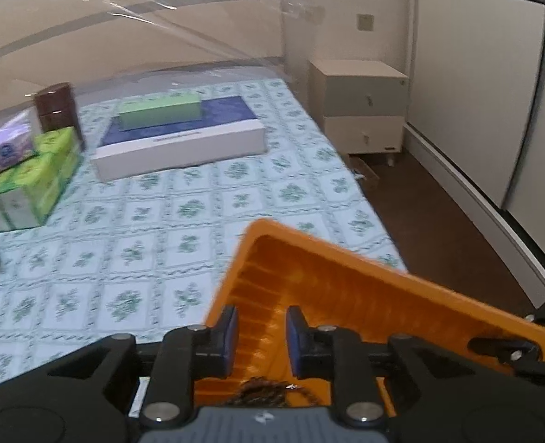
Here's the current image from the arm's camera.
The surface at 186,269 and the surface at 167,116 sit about 41.0 centimetres from each other.
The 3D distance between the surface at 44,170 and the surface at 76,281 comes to 26.5 centimetres.
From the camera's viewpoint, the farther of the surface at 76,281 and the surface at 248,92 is the surface at 248,92.
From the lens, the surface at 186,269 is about 44.2 centimetres away.
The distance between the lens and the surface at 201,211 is 54.2 centimetres.
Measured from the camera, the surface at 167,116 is 70.6 centimetres away.
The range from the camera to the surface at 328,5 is 139.5 centimetres.
